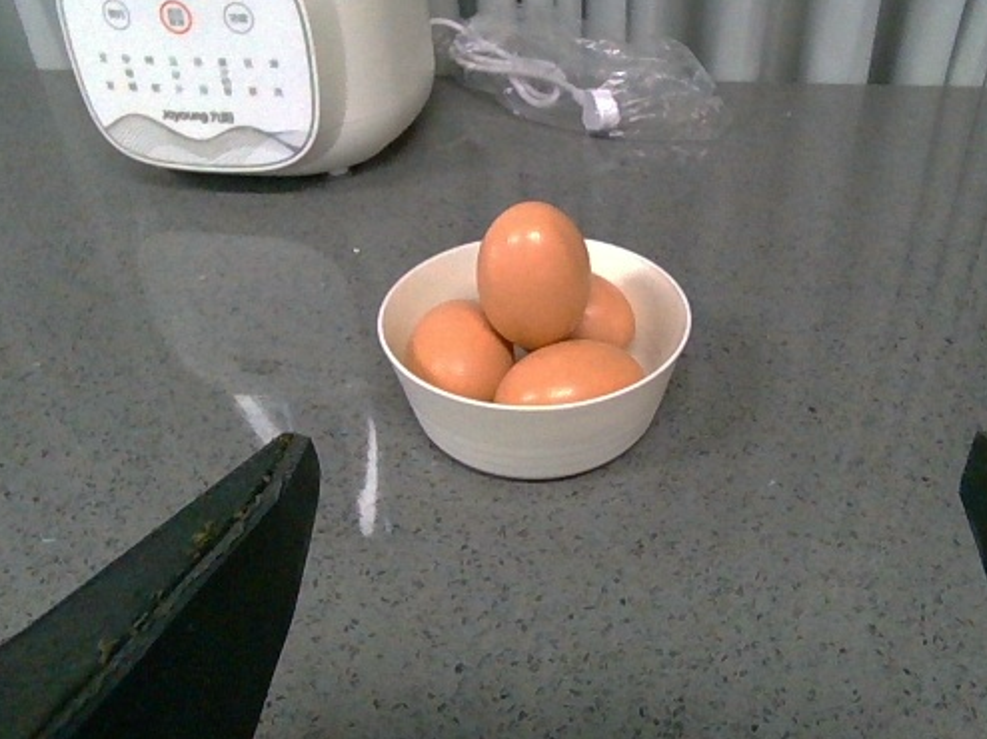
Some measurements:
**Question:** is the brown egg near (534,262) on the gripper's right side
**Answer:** no

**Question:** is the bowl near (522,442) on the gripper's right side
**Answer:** no

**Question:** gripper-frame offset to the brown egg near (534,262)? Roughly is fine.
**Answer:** You'd move 2 cm left, 7 cm down and 17 cm forward.

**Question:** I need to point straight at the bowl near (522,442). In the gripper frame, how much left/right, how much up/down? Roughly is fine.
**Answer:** The in-plane displacement from the gripper axis to the bowl near (522,442) amounts to 2 cm left and 11 cm down.

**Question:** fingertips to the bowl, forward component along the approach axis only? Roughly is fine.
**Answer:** Roughly 13 cm ahead of the tips.

